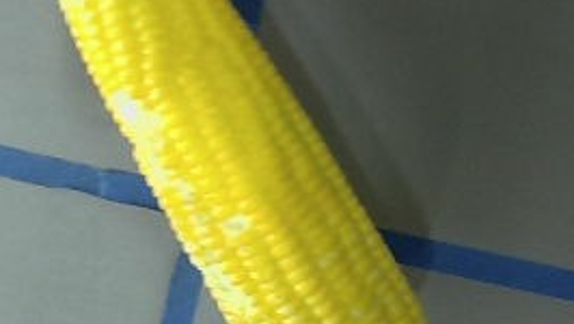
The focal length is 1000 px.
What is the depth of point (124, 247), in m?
0.317
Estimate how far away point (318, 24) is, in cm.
30.7
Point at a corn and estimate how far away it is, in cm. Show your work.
Location: (309, 290)
Edge pixels: (143, 173), (286, 88)
Apparent span = sqrt((286 - 143)**2 + (173 - 88)**2) = 166 px
Real span ~ 4.6 cm
Distance from the camera = focal length * real span / apparent span = 1000 * 4.6 / 166 = 27.7 cm
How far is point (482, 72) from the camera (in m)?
0.309
